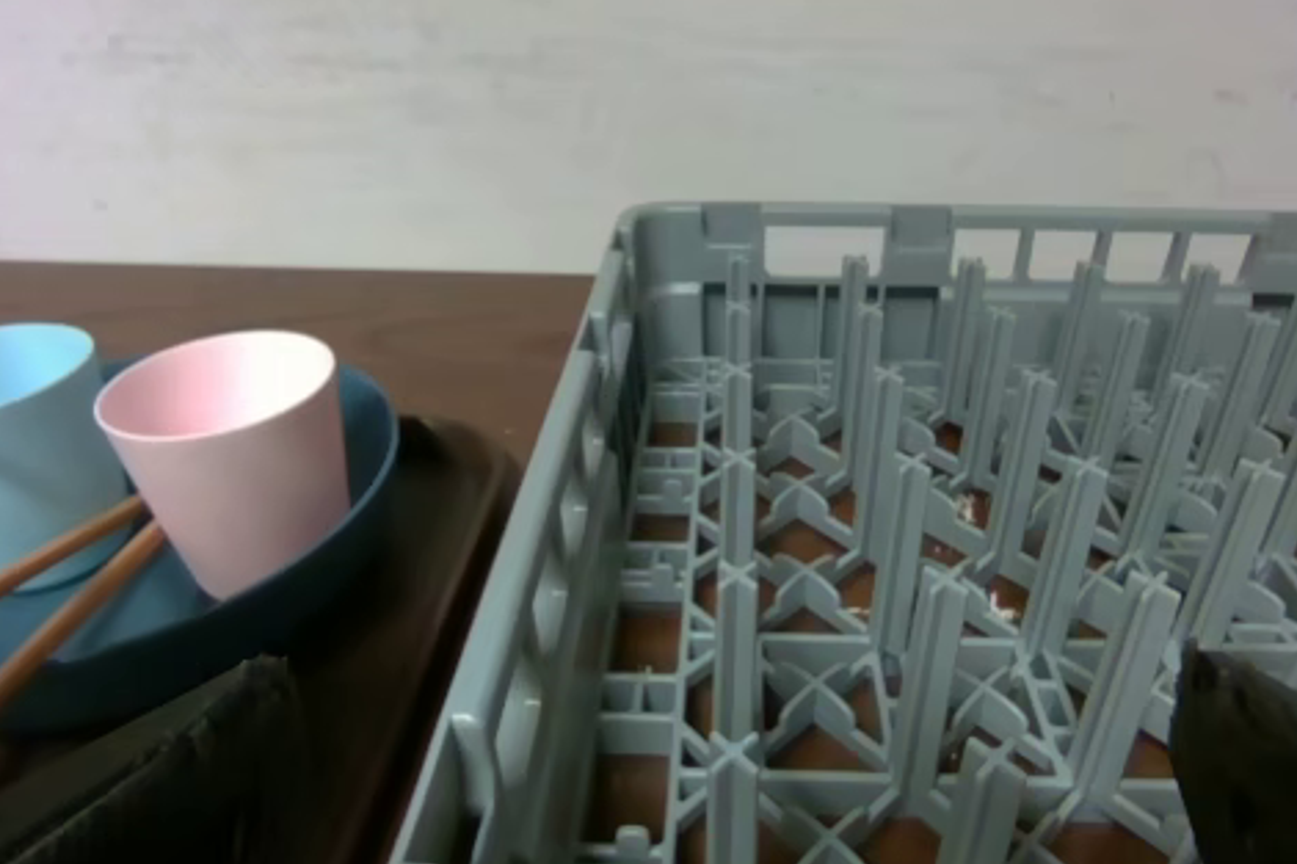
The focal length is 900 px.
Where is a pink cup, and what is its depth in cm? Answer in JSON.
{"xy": [219, 437], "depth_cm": 28.1}
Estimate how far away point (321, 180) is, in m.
0.591
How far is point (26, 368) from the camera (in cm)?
34.0
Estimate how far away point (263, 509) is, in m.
0.301
